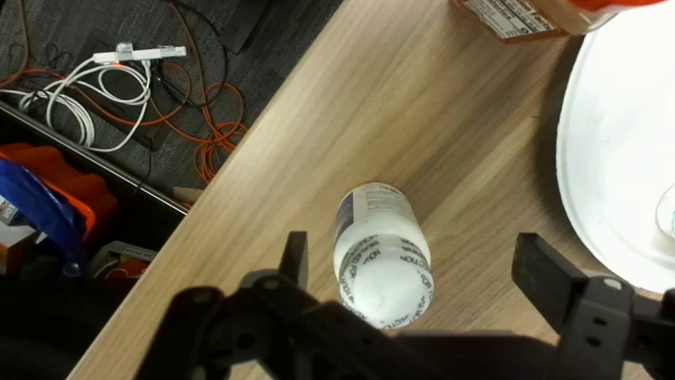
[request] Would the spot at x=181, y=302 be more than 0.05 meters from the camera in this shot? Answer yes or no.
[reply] yes
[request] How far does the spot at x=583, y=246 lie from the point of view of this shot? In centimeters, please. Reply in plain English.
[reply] The spot at x=583, y=246 is at a depth of 24.4 centimeters.
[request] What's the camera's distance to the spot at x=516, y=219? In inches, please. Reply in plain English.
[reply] In camera coordinates, the spot at x=516, y=219 has a depth of 9.4 inches.
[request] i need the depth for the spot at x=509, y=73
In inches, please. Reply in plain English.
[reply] Along the camera's viewing axis, the spot at x=509, y=73 is 8.4 inches out.
